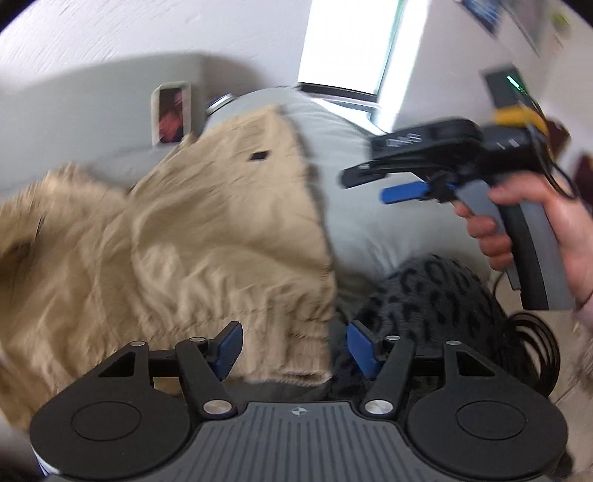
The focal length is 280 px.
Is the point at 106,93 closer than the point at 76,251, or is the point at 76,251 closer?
the point at 76,251

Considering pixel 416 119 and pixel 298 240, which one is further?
pixel 416 119

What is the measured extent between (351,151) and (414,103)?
0.96 meters

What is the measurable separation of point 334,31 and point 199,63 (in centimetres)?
60.3

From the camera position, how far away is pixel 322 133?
17.76 inches

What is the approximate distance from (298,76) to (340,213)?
728 mm

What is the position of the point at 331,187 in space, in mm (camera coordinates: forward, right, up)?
(360, 42, 101)

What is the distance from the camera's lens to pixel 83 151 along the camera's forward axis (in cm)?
44.7

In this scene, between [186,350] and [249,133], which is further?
[249,133]

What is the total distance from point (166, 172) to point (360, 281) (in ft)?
1.24

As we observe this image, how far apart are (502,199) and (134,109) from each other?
701 millimetres

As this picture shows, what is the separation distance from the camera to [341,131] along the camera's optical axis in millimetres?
467

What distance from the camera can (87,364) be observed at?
0.15m

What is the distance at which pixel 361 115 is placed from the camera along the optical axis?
1099 millimetres

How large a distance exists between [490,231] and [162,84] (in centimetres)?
70.3

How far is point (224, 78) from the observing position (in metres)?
0.67

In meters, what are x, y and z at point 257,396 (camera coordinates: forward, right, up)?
(0.207, -0.035, -0.112)

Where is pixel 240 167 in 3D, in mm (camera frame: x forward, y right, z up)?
(420, -97, 154)

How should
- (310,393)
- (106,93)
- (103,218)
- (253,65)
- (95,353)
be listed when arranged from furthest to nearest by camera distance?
1. (253,65)
2. (106,93)
3. (103,218)
4. (310,393)
5. (95,353)

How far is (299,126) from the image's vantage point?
46.8 centimetres

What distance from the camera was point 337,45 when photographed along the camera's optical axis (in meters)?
0.84

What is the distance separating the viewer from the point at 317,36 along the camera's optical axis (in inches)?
30.36

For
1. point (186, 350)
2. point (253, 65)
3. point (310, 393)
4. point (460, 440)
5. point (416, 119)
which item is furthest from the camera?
point (416, 119)
